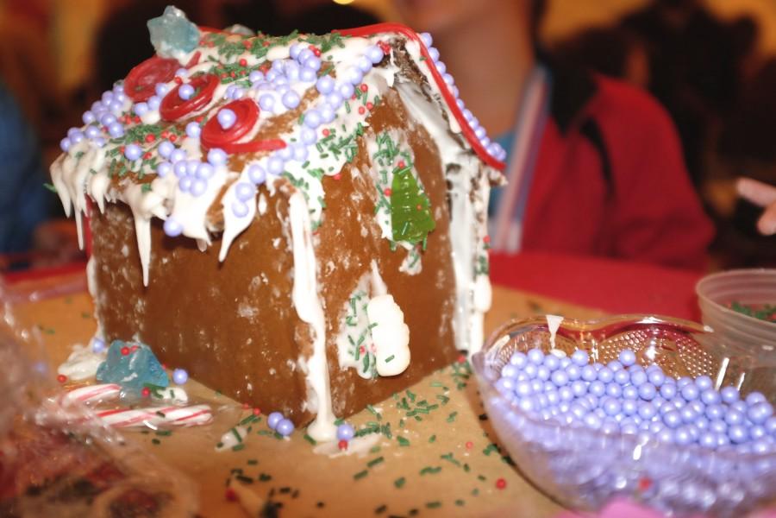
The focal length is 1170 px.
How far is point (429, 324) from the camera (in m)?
0.472
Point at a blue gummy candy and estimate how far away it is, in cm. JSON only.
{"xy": [132, 367], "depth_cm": 45.6}
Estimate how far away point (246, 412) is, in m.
0.439
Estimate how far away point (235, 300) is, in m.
0.428
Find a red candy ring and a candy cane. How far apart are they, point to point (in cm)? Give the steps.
Red candy ring: pixel (237, 130), depth: about 40.6 cm
Candy cane: pixel (158, 416), depth: about 43.3 cm
Difference in the image plane: about 10.7 cm
Depth difference = 43.3 - 40.6 = 2.7 cm
Distance = sqrt(difference in the image plane^2 + depth difference^2) = sqrt(10.7^2 + 2.7^2) = 11.0 cm
